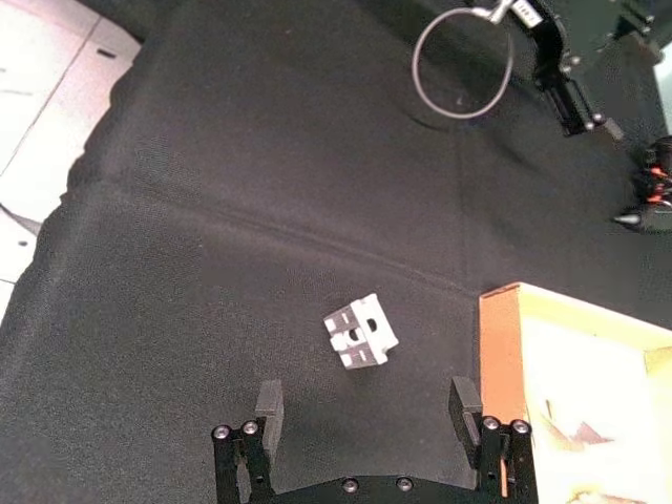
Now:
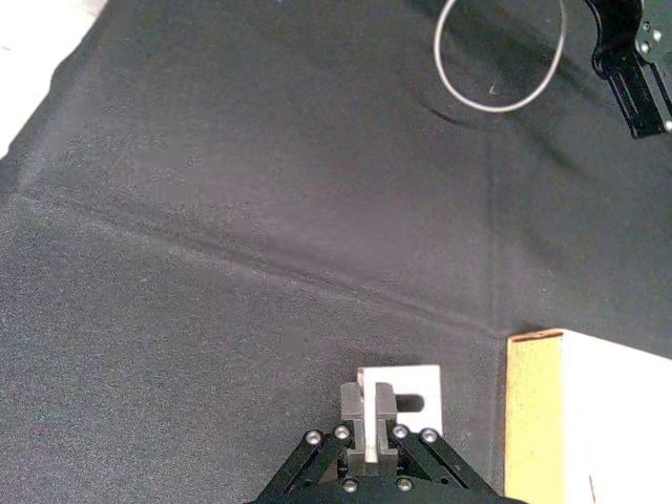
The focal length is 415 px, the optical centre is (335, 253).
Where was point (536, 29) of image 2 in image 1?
[492, 51]
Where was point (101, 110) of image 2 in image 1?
[159, 118]
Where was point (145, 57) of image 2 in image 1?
[188, 76]
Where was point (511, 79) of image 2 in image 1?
[474, 92]
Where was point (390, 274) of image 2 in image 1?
[385, 245]
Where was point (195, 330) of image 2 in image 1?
[241, 284]
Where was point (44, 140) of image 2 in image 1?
[120, 140]
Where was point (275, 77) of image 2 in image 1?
[288, 91]
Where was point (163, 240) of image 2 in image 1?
[212, 217]
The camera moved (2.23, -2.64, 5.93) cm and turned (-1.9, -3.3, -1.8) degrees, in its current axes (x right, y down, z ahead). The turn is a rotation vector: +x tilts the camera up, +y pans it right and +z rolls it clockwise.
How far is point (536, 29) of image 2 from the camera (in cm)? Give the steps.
In image 1: (492, 51)
Lens distortion: small
With the camera's turn undone = (492, 51) rotated by (1.9, 3.3, 1.8) degrees = (530, 34)
Parallax in x = 530 − 536 = -6 px, too small to triangulate
Estimated depth ≈ 36.9 cm
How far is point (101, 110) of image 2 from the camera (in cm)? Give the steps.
In image 1: (159, 118)
Lens distortion: small
With the camera's turn undone = (159, 118) rotated by (1.9, 3.3, 1.8) degrees = (189, 101)
Parallax in x = 189 − 101 = 88 px
Pixels from centre = 189 − 335 = -146 px
Depth = (focal length × move right − pixels from centre × move ahead) ÷ parallax = (415 × 2.23 − (-146) × 5.93) ÷ 88 = (925.45 − (-865.78)) ÷ 88 = 1791.23 ÷ 88 = 20.4 cm
